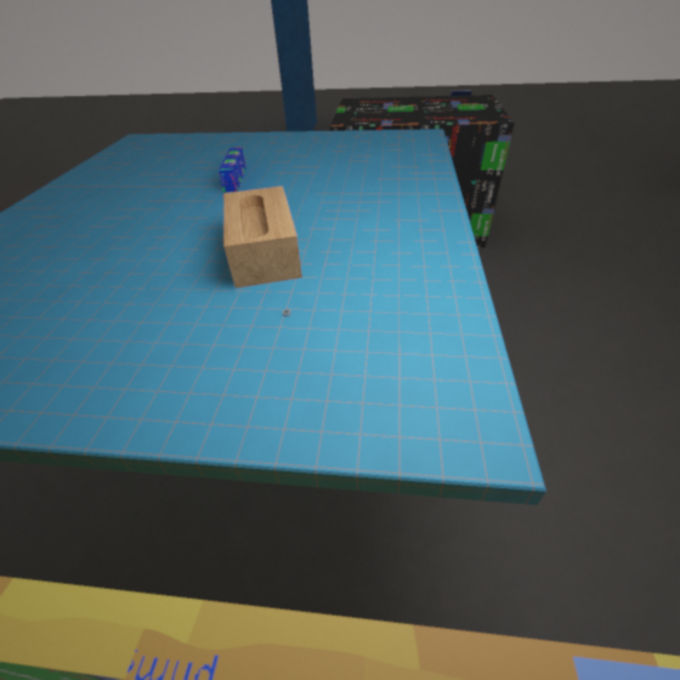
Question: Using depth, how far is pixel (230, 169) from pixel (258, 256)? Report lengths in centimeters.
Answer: 35.6

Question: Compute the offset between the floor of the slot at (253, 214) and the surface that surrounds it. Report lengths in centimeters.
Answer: 1.9

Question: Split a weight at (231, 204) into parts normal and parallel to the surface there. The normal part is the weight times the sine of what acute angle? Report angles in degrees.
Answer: 90

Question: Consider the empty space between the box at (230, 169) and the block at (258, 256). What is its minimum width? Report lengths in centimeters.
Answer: 17.7

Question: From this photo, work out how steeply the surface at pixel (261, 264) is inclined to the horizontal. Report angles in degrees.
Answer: 90

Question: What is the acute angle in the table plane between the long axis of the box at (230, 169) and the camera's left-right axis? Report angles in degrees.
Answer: 87

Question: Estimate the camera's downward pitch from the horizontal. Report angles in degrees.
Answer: 43

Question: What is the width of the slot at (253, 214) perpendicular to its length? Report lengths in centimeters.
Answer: 3.7

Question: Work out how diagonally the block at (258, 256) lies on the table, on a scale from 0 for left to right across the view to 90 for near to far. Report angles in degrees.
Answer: 78

